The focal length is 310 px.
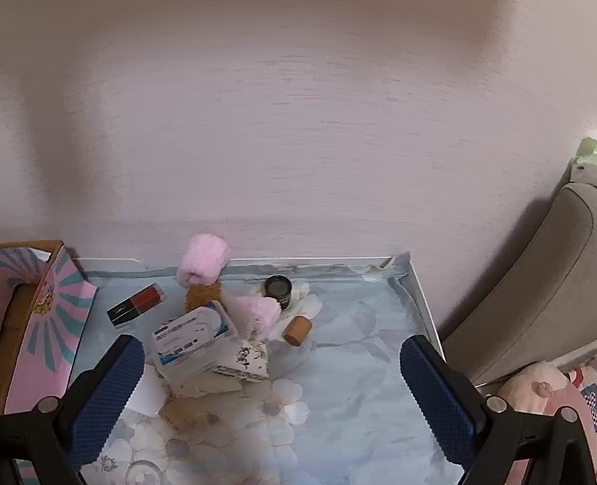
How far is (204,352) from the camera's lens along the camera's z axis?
0.926ft

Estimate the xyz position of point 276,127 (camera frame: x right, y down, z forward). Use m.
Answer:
(-0.020, -0.111, 0.281)

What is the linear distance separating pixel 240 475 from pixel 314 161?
34.3 centimetres

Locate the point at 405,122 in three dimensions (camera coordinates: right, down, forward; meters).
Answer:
(0.113, -0.123, 0.287)

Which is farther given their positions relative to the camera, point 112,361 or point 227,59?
point 227,59

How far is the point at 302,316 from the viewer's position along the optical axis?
14.89 inches

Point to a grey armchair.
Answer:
[569, 285]

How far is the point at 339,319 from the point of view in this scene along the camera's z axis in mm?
392

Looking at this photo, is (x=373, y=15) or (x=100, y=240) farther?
(x=100, y=240)

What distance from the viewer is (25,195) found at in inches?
10.20

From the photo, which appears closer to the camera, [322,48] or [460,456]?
[460,456]

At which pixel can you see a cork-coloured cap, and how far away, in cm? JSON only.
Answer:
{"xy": [295, 330], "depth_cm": 36.3}

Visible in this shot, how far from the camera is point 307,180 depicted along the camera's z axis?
33.1 cm

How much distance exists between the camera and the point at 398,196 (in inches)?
14.13

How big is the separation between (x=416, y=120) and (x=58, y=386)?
50.0 centimetres

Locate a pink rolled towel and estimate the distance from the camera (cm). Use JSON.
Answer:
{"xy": [204, 260], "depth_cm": 33.3}

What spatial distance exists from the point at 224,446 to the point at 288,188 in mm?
294

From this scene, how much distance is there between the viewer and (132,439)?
0.250 m

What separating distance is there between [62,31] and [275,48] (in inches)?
7.73

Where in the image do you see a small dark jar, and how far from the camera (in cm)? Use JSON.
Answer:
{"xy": [278, 288], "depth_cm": 39.9}

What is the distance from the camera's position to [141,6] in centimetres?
16.9

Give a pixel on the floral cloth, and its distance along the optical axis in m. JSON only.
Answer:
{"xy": [345, 410], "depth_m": 0.313}
